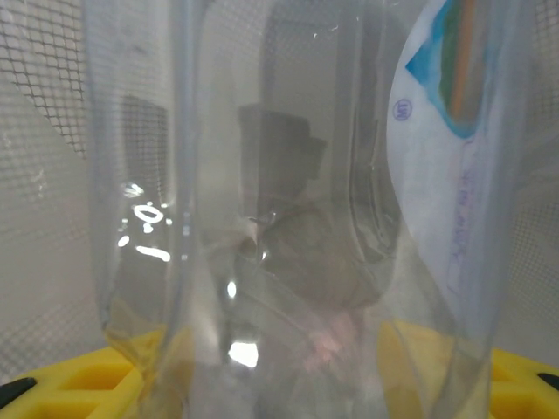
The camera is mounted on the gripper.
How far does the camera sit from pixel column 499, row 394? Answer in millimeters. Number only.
59
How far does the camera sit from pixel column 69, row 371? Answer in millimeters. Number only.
67
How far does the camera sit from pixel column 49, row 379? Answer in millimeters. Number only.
64
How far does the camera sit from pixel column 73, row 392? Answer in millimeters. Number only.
59
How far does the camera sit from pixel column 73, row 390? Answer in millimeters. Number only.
60
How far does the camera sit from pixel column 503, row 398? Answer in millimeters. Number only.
58
